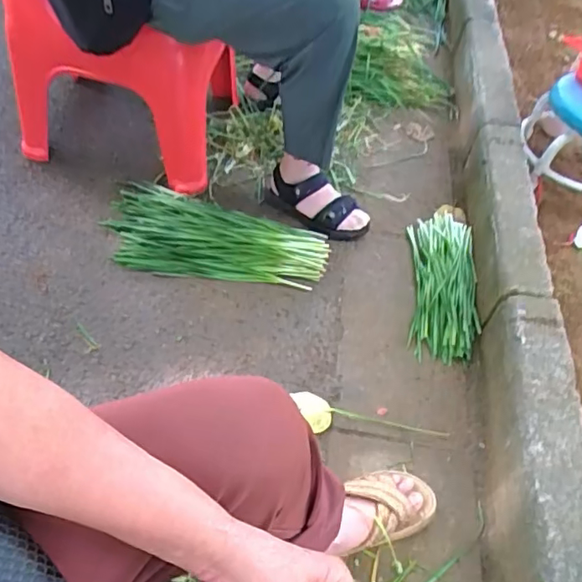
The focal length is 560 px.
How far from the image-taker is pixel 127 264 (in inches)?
42.52

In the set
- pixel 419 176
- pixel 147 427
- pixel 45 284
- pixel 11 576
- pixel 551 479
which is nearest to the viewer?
pixel 11 576

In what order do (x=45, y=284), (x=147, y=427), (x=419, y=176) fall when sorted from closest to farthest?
(x=147, y=427) < (x=45, y=284) < (x=419, y=176)

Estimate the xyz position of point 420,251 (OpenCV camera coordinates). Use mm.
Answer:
(258, -71, 1162)

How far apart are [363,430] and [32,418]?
66.5cm

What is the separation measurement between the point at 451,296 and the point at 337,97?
40.6 cm

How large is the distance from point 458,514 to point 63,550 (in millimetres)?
641

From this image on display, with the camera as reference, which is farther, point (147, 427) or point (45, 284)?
point (45, 284)

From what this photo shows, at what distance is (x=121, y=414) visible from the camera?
37.6cm

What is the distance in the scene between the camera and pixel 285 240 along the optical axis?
1109 millimetres

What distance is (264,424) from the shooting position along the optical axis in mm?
396

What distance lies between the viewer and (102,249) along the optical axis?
1.100 meters

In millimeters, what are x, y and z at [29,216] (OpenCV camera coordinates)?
(-540, -148, 1156)

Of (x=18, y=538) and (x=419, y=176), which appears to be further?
(x=419, y=176)

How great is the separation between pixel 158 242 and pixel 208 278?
128 millimetres

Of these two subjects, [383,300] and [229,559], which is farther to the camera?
[383,300]

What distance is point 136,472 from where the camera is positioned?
327 mm

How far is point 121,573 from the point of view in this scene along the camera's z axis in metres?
0.340

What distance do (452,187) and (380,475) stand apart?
816 mm

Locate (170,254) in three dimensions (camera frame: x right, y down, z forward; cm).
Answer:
(-23.6, -6.6, 109.7)

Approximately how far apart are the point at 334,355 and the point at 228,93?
0.794m

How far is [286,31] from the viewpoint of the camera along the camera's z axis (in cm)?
91.1

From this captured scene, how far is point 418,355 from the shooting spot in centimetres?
101.0
